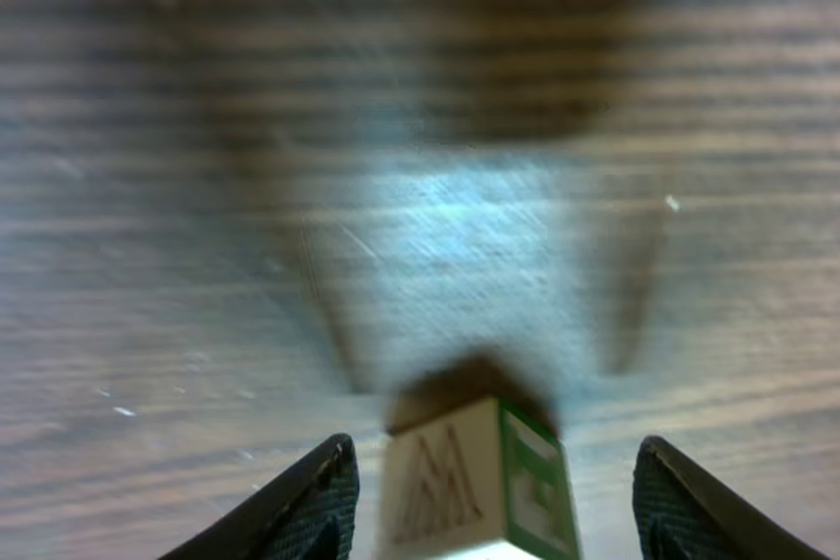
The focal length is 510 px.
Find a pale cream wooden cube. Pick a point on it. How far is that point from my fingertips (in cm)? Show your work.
Where the fingertips would meet: at (492, 463), depth ≈ 9.5 cm
Pale cream wooden cube: at (475, 497), depth ≈ 9.0 cm
Ahead = object depth - fingertip depth = 9.0 - 9.5 = -0.5 cm
Right of the fingertips ≈ -0.3 cm
Down from the fingertips ≈ 0.5 cm
Distance = √(ahead² + right² + down²) = √((-0.5)² + (-0.3)² + 0.5²) = 0.8 cm
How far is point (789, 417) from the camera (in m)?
0.120
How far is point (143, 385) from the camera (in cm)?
9.5
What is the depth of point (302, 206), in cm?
6.9
